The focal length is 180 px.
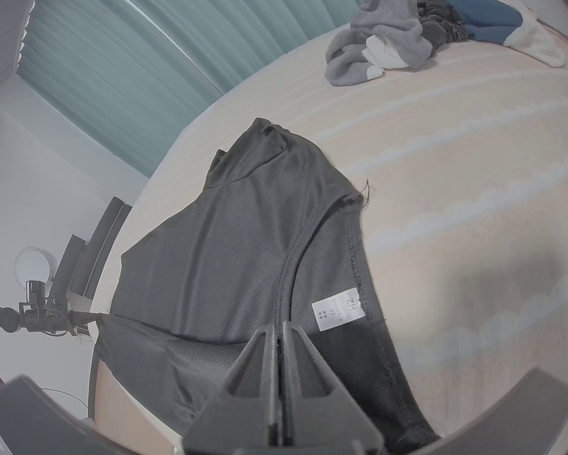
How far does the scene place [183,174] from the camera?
0.48m

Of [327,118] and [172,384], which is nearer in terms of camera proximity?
[172,384]

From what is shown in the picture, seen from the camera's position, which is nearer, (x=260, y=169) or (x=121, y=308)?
(x=260, y=169)

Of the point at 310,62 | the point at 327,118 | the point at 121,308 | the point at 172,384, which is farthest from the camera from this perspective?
the point at 310,62

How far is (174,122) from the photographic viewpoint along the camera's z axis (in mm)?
1507

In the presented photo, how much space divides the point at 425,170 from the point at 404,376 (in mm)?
146

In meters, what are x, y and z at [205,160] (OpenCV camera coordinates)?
(-0.194, -0.168, 0.426)

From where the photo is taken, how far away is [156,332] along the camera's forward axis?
0.593ft

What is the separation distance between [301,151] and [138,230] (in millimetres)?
600

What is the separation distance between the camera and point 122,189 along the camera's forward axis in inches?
73.15

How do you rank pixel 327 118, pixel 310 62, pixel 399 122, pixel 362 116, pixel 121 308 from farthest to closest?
pixel 310 62
pixel 121 308
pixel 327 118
pixel 362 116
pixel 399 122

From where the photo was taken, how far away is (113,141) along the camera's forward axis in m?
1.60

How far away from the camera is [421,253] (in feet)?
0.34

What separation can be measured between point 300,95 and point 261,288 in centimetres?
36.4

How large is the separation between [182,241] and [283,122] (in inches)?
10.26

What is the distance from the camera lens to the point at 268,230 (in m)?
0.18

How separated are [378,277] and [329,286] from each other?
34 millimetres

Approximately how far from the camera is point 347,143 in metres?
0.19

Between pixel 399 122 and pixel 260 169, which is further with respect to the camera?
pixel 260 169

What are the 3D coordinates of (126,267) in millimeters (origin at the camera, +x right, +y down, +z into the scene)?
(-422, 106, 393)

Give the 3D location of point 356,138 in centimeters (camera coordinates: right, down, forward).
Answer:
(8.0, -9.7, 18.6)

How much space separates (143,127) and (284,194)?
7.397 ft

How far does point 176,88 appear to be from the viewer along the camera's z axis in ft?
3.98
